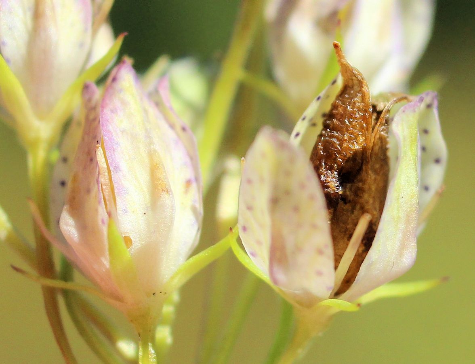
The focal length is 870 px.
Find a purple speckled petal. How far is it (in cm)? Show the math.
Location: (148, 180)
Endpoints: (121, 62), (169, 277)
Size in the image = √((169 - 121)² + (277 - 62)²) = 220 px
Real size ≈ 1.0 cm
Depth = focal length · real size / size in the image = 870 · 1.0 / 220 = 4.0 cm
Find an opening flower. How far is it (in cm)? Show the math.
Location: (341, 191)
Endpoints: (276, 286), (426, 92)
Size in the image = √((426 - 276)² + (286 - 92)²) = 245 px
Real size ≈ 1.1 cm
Depth = focal length · real size / size in the image = 870 · 1.1 / 245 = 3.9 cm
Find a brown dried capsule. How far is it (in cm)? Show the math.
Location: (354, 164)
Endpoints: (339, 43), (344, 291)
Size in the image = √((344 - 339)² + (291 - 43)²) = 248 px
Real size ≈ 1.2 cm
Depth = focal length · real size / size in the image = 870 · 1.2 / 248 = 4.2 cm
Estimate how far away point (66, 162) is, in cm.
4.3
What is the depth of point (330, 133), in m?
0.041
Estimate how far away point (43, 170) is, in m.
0.046
